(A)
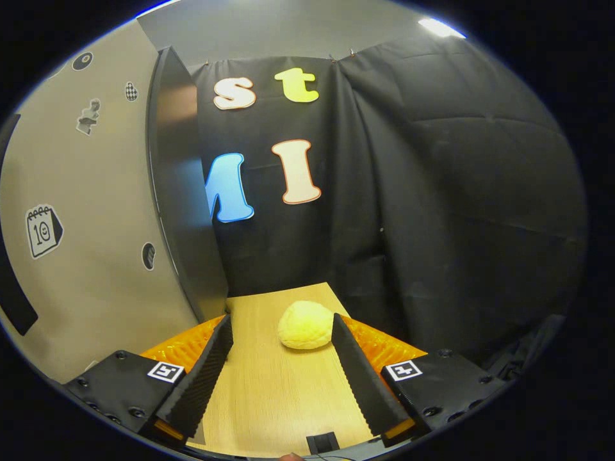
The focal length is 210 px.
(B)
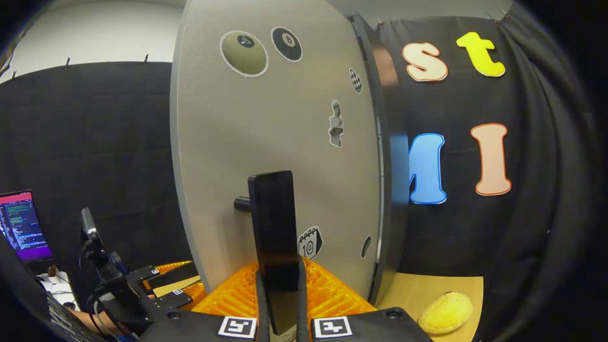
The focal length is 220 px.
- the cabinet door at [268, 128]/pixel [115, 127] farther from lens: pixel [115, 127]
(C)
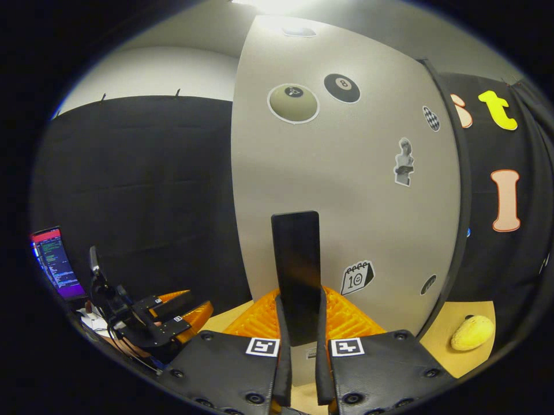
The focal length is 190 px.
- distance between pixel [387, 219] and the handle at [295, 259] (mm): 112
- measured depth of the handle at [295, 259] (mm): 117
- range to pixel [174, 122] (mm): 596
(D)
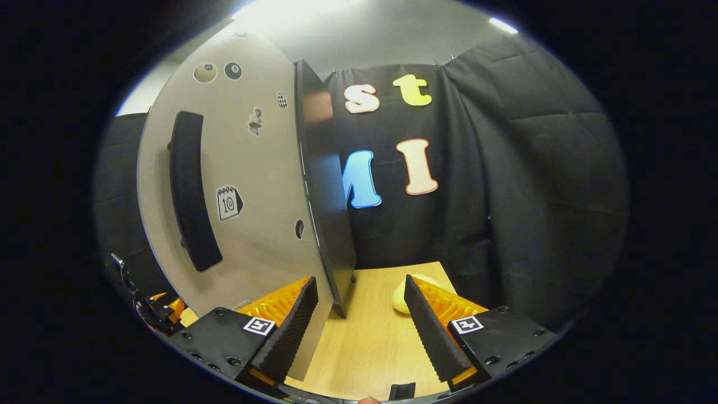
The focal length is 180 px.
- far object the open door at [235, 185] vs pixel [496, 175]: pixel [496, 175]
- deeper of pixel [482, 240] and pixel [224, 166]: pixel [482, 240]
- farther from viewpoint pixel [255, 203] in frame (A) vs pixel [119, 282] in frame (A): pixel [255, 203] in frame (A)
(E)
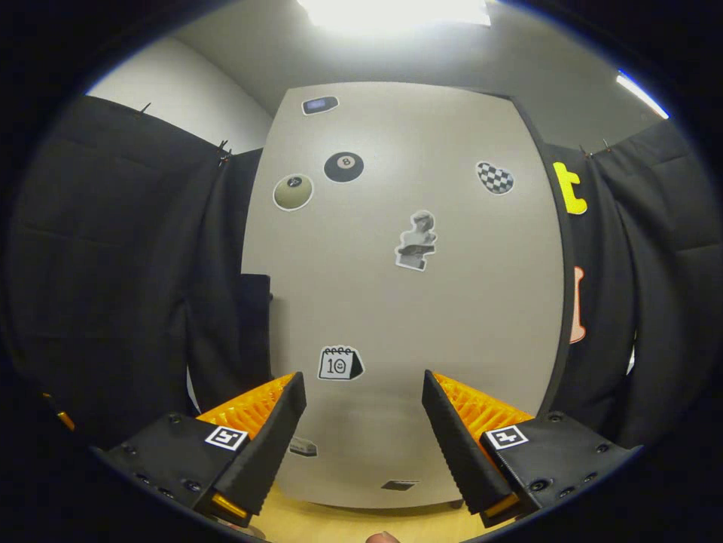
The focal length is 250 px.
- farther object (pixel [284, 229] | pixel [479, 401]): pixel [284, 229]
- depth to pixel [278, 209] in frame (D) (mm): 267
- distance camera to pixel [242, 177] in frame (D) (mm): 189
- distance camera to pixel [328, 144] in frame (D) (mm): 541
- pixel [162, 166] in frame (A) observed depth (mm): 262
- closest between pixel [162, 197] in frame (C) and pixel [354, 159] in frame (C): pixel [354, 159] in frame (C)
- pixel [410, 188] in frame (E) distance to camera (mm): 202
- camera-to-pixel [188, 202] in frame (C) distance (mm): 672
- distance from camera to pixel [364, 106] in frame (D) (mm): 814
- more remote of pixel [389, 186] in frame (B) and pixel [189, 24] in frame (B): pixel [389, 186] in frame (B)
